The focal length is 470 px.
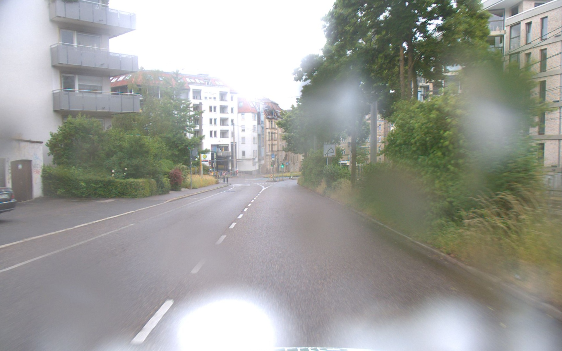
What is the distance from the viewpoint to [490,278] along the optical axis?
6.67m

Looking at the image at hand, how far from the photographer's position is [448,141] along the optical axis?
358 inches

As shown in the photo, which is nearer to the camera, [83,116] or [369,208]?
[369,208]

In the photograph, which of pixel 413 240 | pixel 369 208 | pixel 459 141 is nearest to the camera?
pixel 459 141

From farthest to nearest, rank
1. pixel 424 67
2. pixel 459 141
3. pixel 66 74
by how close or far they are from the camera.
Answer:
pixel 66 74 → pixel 424 67 → pixel 459 141

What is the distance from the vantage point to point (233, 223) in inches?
564

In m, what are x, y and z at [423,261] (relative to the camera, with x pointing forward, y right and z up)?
(8.21, 2.40, -1.46)

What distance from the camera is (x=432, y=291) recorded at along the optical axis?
6.25 meters

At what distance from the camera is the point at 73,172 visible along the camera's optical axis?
90.9 ft

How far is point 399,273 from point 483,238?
1405 mm

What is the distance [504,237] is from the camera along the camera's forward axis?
7093 mm

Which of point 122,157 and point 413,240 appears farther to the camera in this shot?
point 122,157

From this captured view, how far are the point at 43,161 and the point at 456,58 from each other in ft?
89.2

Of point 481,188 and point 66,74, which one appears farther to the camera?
point 66,74

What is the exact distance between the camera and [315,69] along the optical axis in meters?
24.4

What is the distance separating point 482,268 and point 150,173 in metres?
25.9

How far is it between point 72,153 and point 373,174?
19.5 metres

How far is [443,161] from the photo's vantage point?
32.1 feet

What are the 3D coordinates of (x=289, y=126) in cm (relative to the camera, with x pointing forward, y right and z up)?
(5387, 50, 504)

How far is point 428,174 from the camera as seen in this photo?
34.3 feet

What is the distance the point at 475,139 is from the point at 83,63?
28914 mm

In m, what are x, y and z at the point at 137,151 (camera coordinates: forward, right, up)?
(29.47, -9.25, 1.23)

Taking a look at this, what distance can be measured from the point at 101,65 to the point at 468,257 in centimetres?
3023
